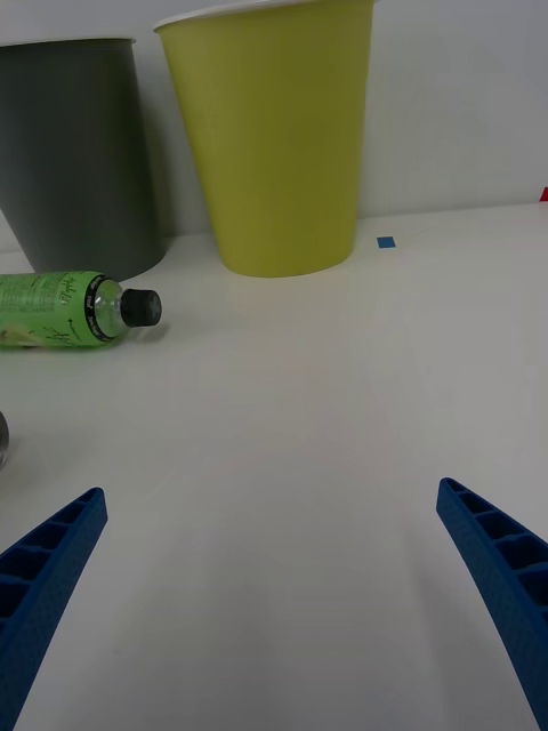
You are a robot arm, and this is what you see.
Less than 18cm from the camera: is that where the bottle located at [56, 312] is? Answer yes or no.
no

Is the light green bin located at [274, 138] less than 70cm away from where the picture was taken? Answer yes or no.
yes

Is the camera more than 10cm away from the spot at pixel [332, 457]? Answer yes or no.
yes

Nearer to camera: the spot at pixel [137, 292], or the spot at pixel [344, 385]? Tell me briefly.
The spot at pixel [344, 385], by the look of it.

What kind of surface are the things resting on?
They are resting on a smooth, plain white surface.

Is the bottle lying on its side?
Yes, it's on its side.

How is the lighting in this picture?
The lighting is soft and somewhat dim, with faint shadows.

